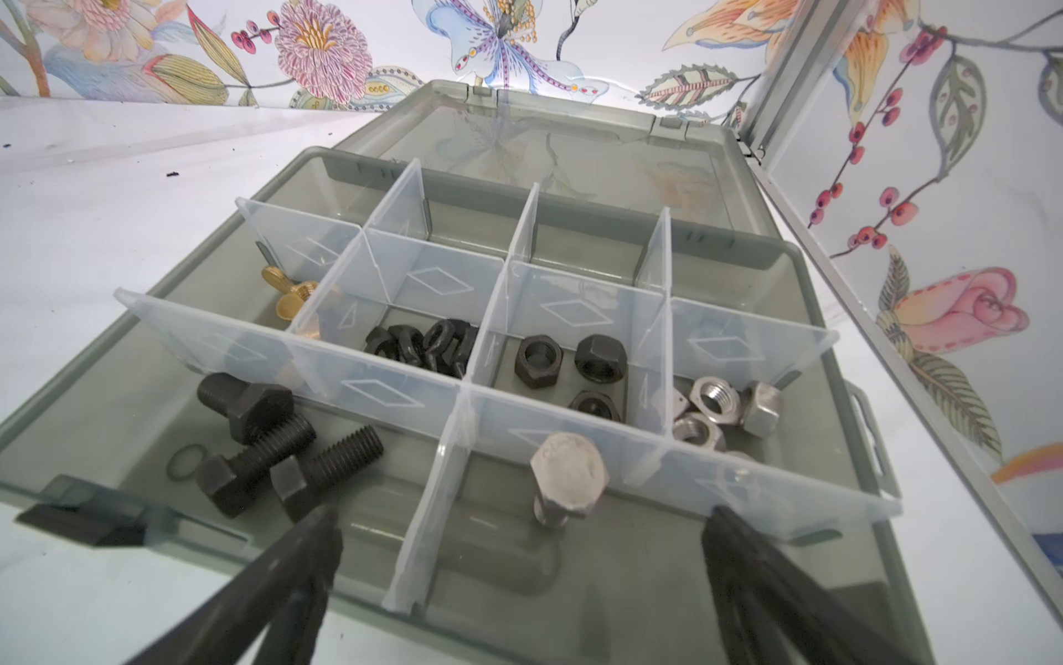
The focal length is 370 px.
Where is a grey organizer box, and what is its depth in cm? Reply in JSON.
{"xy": [418, 245], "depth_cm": 17.8}
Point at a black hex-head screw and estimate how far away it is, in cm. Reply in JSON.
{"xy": [300, 481], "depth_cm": 14.5}
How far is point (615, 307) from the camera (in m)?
0.175
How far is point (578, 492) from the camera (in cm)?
12.1
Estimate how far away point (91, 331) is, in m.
0.208
